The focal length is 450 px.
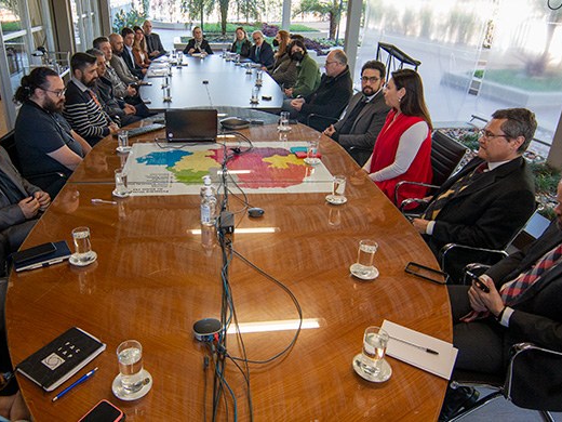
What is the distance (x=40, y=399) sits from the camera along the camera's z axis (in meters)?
1.03

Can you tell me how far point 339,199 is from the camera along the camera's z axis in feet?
7.39

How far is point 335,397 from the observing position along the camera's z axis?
1.14 metres

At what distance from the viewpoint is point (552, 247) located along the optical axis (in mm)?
1970

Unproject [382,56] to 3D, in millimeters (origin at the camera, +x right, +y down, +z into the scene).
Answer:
(1400, -2178, 6604)

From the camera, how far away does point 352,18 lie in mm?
6193

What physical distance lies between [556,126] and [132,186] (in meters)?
3.65

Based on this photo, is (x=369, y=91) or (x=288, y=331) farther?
(x=369, y=91)

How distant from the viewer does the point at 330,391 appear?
116 cm

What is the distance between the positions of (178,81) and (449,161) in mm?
3640

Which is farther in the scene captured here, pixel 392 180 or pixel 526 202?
pixel 392 180

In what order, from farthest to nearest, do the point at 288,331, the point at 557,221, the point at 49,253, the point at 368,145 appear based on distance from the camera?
1. the point at 368,145
2. the point at 557,221
3. the point at 49,253
4. the point at 288,331

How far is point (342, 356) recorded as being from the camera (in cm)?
128

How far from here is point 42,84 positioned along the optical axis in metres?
2.76

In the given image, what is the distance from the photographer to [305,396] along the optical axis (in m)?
1.13

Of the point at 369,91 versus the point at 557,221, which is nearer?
the point at 557,221

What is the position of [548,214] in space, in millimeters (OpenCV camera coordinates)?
(1984, 29, 3681)

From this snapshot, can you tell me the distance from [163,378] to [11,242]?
1543 millimetres

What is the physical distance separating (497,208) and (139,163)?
1.92m

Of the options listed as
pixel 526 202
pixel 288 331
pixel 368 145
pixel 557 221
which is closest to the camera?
pixel 288 331

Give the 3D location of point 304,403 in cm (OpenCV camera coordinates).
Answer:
(5, 47, 112)

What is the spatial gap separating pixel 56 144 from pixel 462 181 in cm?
249

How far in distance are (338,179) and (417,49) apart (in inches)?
187
